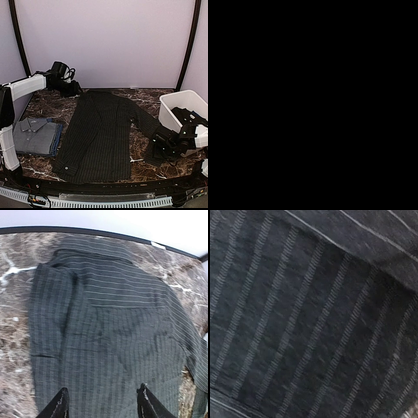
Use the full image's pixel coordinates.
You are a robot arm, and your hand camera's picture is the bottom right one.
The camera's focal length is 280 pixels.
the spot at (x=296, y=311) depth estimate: 112 millimeters
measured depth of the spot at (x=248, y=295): 112 millimeters
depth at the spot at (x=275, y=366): 114 millimeters
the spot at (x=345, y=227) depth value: 109 millimeters
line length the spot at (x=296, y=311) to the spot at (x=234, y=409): 51 millimeters
